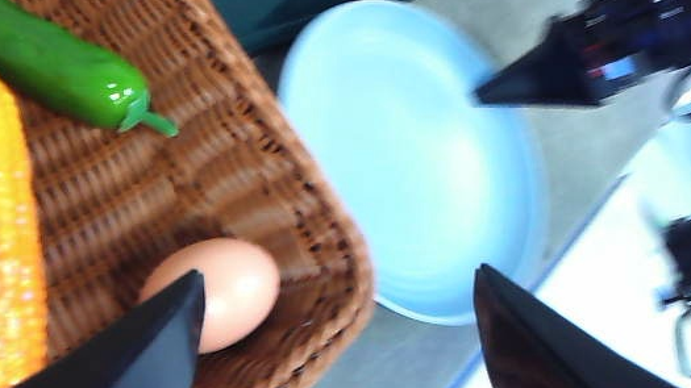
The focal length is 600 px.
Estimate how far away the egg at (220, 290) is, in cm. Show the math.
Real span ≈ 4.4 cm
Edges: (176, 252), (259, 324)
Span in the image = √((259 − 176)² + (324 − 252)²) = 110 px
Depth = focal length × real span ÷ span in the image = 600 × 4.4 ÷ 110 = 24.0 cm
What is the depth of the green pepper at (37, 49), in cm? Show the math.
Real span ≈ 3.1 cm
Edges: (16, 89), (53, 22)
Span in the image = √((53 − 16)² + (89 − 22)²) = 77 px
Depth = focal length × real span ÷ span in the image = 600 × 3.1 ÷ 77 = 24.2 cm
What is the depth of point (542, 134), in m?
0.49
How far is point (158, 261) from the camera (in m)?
0.27
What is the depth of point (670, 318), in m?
0.48
